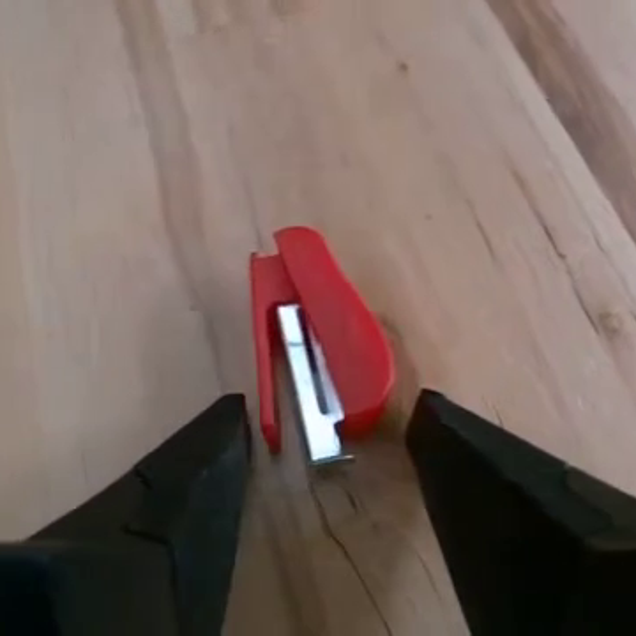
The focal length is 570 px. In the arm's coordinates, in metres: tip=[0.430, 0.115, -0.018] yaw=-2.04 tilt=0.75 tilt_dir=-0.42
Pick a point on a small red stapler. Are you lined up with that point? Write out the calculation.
Small red stapler: at (324, 354)
Spot straight below the gripper: (339, 415)
Gap right in the picture ≈ -0.004 m
Gap up in the picture ≈ 0.005 m
Picture right, in the arm's axes = (cos(yaw), sin(yaw)) = (cos(-2.04), sin(-2.04)) = (-0.452, -0.892)
Picture up, in the arm's axes = (-sin(yaw), cos(yaw)) = (0.892, -0.452)
Move = gap right × picture right + gap up × picture up = -0.004 × (-0.452, -0.892) + 0.005 × (0.892, -0.452) = (0.006, 0.001) m
Goal = tip + move = (0.430, 0.115) + (0.006, 0.001) = (0.436, 0.116) m
Length of the move = √(0.006² + 0.001²) = 0.006 m
Lined up (within 0.02 m)? 0.006 < 0.02, so yes
